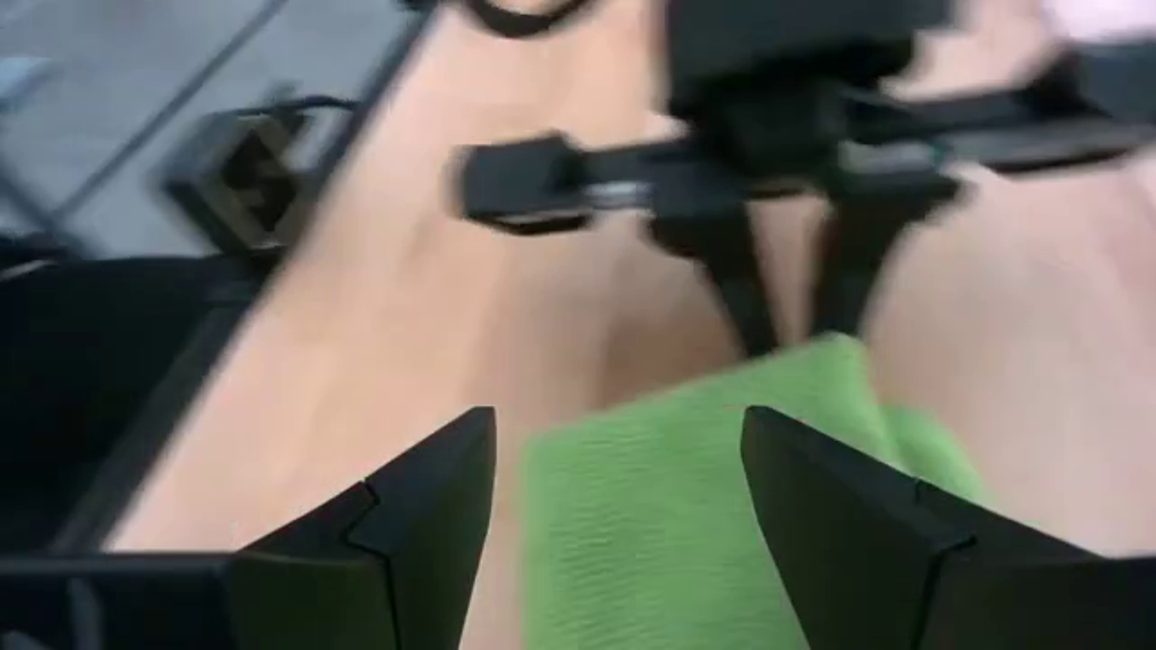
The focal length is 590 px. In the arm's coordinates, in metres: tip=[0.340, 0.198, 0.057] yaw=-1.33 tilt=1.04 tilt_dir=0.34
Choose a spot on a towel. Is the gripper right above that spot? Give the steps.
Towel: at (723, 488)
Going straight down, the gripper lands at: (650, 506)
Offset right in the picture ≈ 0.017 m
Offset up in the picture ≈ 0.002 m
Picture right, in the arm's axes = (cos(yaw), sin(yaw)) = (cos(-1.33), sin(-1.33)) = (0.238, -0.971)
Picture up, in the arm's axes = (-sin(yaw), cos(yaw)) = (0.971, 0.238)
Move = offset right × picture right + offset up × picture up = 0.017 × (0.238, -0.971) + 0.002 × (0.971, 0.238) = (0.006, -0.016) m
Target = tip + move = (0.340, 0.198) + (0.006, -0.016) = (0.346, 0.182) m
Distance to move = √(0.006² + (-0.016)²) = 0.017 m
Lined up (within 0.02 m)? 0.017 < 0.02, so yes
